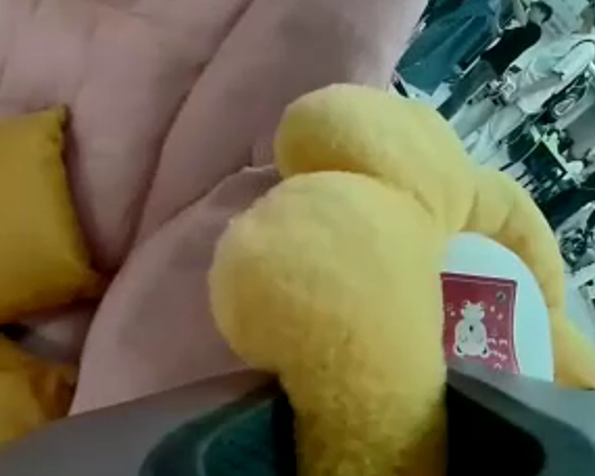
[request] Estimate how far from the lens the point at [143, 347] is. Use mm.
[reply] roughly 203 millimetres
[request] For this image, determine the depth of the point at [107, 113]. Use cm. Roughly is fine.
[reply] roughly 30 centimetres
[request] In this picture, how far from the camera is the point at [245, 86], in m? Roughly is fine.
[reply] roughly 0.26 metres
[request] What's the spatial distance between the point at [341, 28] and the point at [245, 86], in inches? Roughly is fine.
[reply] roughly 4 inches
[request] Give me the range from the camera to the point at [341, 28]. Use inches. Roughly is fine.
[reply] roughly 9 inches
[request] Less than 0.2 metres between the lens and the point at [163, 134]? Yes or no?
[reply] no
